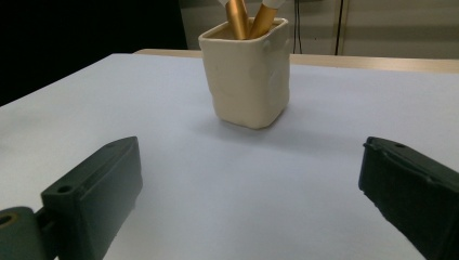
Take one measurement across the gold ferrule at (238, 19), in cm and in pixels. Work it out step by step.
Real span ~ 2.2 cm
Endpoints: (228, 22), (247, 17)
Apparent span = sqrt((247 - 228)**2 + (22 - 17)**2) = 20 px
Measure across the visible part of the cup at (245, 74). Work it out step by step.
Real span ~ 9.7 cm
Endpoints: (206, 77), (289, 72)
Apparent span = sqrt((289 - 206)**2 + (77 - 72)**2) = 83 px
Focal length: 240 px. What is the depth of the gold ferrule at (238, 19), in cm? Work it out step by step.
Distance = focal length * real span / apparent span = 240 * 2.2 / 20 = 26.4 cm
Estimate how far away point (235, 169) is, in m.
0.239
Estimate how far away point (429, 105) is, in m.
0.270
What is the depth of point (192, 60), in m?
0.523
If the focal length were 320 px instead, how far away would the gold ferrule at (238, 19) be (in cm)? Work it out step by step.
Distance = focal length * real span / apparent span = 320 * 2.2 / 20 = 35.2 cm
